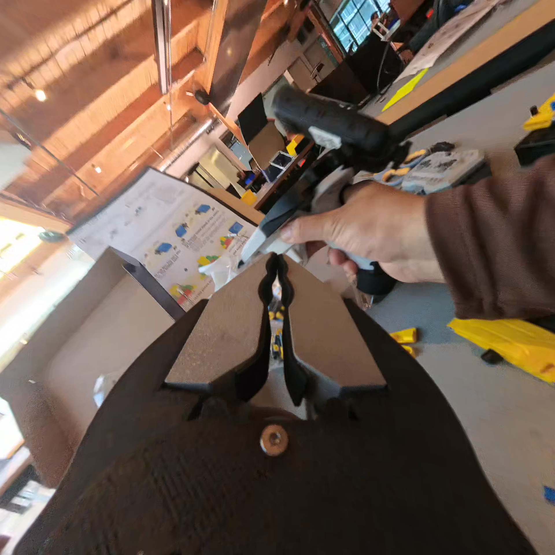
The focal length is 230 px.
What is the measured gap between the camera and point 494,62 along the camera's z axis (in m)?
0.375

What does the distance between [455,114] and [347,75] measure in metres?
0.516

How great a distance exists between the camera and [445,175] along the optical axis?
0.916ft

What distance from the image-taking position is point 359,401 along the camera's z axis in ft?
0.199

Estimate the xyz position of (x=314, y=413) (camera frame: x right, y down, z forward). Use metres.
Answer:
(0.036, 0.132, 0.225)

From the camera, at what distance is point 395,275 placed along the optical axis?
18.9 cm

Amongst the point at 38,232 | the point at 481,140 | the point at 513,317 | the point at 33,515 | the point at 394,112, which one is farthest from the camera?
the point at 38,232

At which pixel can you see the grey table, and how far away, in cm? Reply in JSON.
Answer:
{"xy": [483, 408], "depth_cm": 14.7}

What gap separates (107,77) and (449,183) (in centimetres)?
519.3

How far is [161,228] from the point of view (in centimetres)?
55.2

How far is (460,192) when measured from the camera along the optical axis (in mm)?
142

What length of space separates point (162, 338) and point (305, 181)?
0.165 metres

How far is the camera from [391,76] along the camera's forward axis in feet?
8.223

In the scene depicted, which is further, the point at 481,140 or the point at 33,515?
the point at 33,515

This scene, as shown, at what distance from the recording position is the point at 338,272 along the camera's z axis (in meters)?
0.376

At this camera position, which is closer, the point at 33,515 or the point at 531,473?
the point at 531,473

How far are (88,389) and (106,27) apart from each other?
4856mm

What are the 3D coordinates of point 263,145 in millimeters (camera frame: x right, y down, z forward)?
(-113, -1068, 1885)
